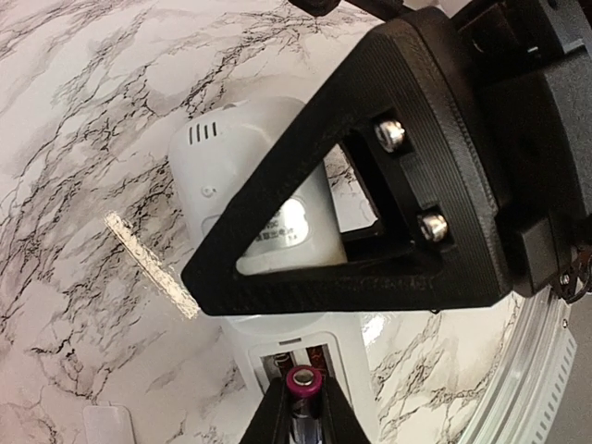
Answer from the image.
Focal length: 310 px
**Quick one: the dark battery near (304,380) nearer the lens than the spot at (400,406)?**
yes

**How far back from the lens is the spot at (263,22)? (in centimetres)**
24 centimetres

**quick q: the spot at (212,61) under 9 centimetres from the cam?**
no

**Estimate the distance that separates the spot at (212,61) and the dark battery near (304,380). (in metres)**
0.23 metres

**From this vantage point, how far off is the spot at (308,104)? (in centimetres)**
6 centimetres

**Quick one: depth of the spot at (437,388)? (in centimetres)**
18 centimetres

